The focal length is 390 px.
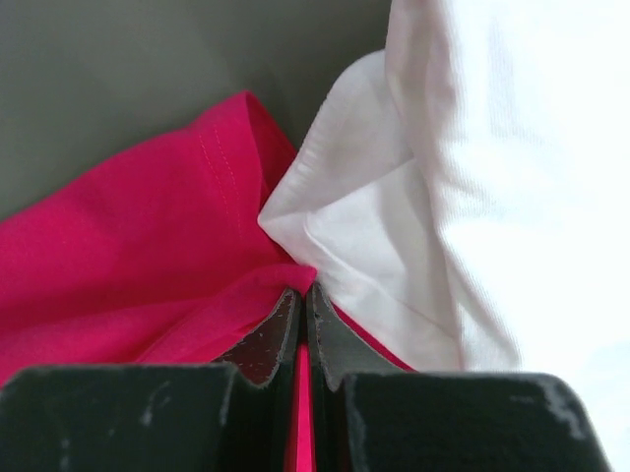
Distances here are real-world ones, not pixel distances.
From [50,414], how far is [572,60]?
10.8cm

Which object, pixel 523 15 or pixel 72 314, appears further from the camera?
pixel 72 314

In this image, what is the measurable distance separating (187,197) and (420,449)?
5.99 inches

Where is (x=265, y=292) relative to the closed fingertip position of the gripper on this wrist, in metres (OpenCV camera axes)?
(-0.016, 0.001, 0.002)

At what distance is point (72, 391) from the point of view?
3.2cm

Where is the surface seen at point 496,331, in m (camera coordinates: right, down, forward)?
(0.053, 0.027, 0.112)

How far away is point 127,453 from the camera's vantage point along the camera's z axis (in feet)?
0.096

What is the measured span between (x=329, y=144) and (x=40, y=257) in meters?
0.133

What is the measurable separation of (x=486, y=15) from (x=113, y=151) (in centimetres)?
15.8

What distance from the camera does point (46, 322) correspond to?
0.538 ft

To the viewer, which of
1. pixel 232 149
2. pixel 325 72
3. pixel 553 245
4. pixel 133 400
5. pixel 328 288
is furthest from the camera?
pixel 325 72

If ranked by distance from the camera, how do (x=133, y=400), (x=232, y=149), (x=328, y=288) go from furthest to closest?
(x=232, y=149)
(x=328, y=288)
(x=133, y=400)

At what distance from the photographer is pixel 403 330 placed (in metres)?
0.137

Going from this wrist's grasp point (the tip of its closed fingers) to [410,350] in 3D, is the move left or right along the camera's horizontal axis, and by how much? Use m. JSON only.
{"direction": "right", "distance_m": 0.038}

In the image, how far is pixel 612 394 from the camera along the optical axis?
0.121m

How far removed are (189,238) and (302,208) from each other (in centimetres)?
6.0

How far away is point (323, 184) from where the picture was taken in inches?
5.18

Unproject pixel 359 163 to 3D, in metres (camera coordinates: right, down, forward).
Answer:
(0.014, -0.024, 0.123)

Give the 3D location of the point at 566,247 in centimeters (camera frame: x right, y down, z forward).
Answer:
(6.8, 0.2, 10.4)

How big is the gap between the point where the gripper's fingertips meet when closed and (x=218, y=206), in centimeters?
5.2

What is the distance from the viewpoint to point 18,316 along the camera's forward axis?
0.536ft

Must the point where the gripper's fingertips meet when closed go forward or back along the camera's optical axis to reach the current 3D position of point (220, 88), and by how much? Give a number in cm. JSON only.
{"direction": "forward", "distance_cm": 2.8}

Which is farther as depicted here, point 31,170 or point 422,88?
point 31,170

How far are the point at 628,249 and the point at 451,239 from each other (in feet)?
0.170

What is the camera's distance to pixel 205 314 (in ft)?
0.515

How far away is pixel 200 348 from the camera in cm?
15.9

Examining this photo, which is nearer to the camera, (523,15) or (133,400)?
(133,400)
